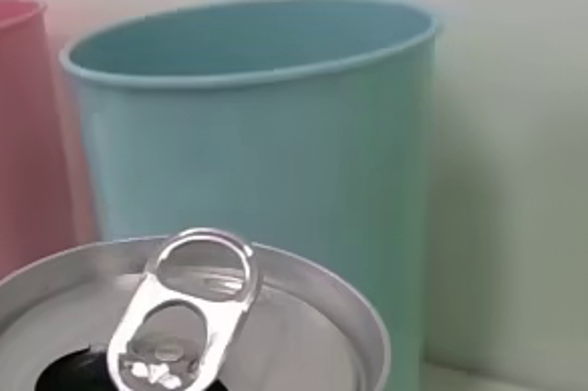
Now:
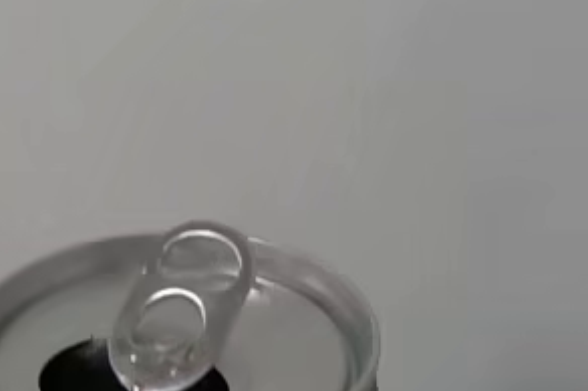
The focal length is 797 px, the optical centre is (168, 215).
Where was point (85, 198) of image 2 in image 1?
out of view
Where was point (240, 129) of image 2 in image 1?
out of view
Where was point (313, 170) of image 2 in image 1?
out of view
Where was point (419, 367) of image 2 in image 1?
out of view
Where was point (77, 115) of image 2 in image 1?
out of view
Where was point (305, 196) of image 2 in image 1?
out of view
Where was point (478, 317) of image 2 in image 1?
out of view
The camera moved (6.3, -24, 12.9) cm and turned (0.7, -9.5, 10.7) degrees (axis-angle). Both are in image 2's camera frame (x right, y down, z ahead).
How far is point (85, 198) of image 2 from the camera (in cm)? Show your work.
In image 1: out of view, so can't triangulate
Depth ≈ 29.3 cm
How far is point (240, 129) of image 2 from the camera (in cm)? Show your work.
In image 1: out of view, so can't triangulate
Depth ≈ 23.6 cm
